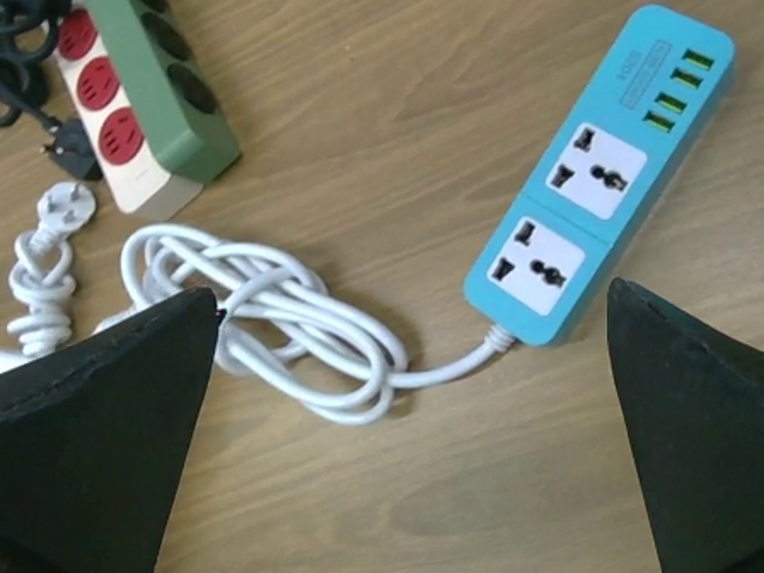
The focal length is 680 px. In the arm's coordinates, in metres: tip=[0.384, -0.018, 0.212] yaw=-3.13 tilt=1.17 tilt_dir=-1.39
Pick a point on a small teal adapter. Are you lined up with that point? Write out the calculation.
Small teal adapter: at (643, 109)
Where the gripper would land, going straight down: (577, 347)
Gap right in the image ≈ 0.043 m
Gap up in the image ≈ 0.099 m
Image right, in the arm's axes = (cos(yaw), sin(yaw)) = (cos(-3.13), sin(-3.13)) = (-1.000, -0.012)
Image up, in the arm's axes = (-sin(yaw), cos(yaw)) = (0.012, -1.000)
Move = gap right × image right + gap up × image up = 0.043 × (-1.000, -0.012) + 0.099 × (0.012, -1.000) = (-0.042, -0.100) m
Goal = tip + move = (0.384, -0.018) + (-0.042, -0.100) = (0.342, -0.118) m
Distance to move = √((-0.042)² + (-0.100)²) = 0.108 m
Lined up (within 0.02 m)? 0.108 ≥ 0.02, so no
